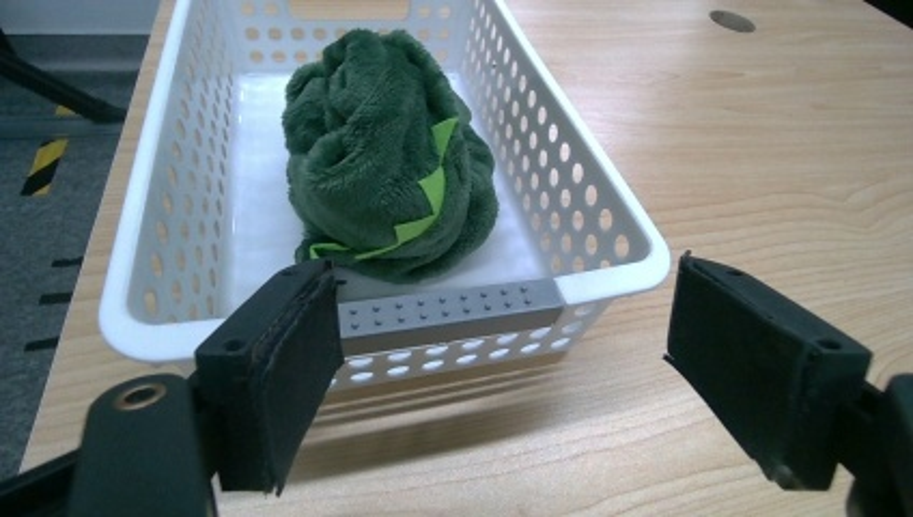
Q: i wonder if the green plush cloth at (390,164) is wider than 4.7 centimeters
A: Yes
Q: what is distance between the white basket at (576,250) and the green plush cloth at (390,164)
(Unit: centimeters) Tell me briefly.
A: Estimated: 9.5 centimeters.
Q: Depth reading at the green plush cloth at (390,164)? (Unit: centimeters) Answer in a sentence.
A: The camera is 16.1 centimeters from the green plush cloth at (390,164).
